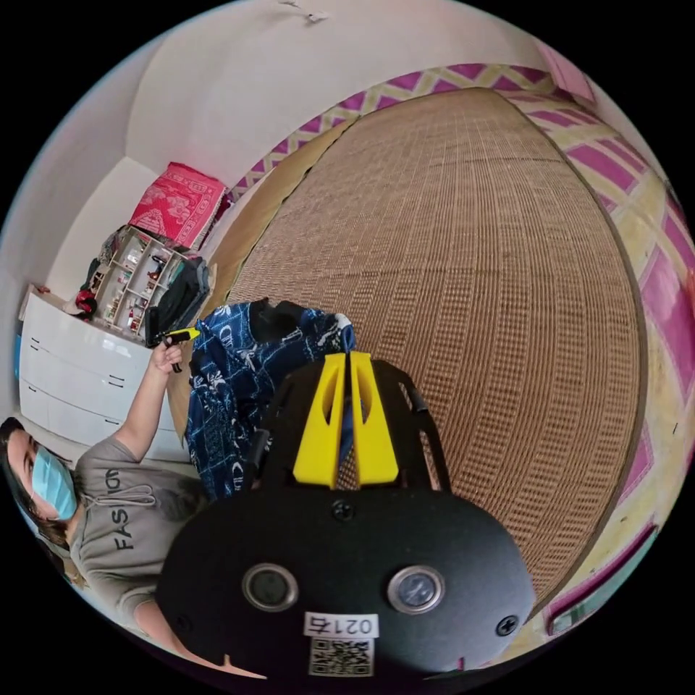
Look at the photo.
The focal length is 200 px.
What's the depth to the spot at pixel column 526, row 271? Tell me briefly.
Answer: The spot at pixel column 526, row 271 has a depth from the camera of 0.16 m.
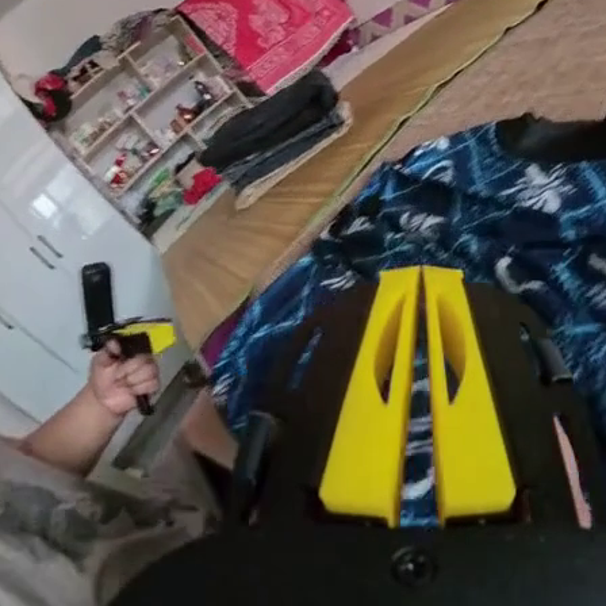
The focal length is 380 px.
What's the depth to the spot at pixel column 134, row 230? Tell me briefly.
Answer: The spot at pixel column 134, row 230 has a depth from the camera of 2.22 m.
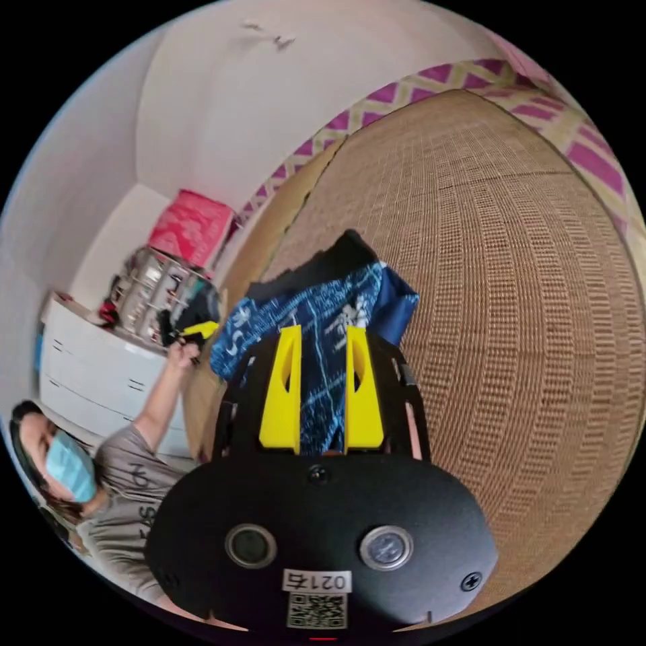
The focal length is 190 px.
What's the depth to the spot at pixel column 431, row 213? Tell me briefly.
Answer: The spot at pixel column 431, row 213 has a depth from the camera of 0.25 m.
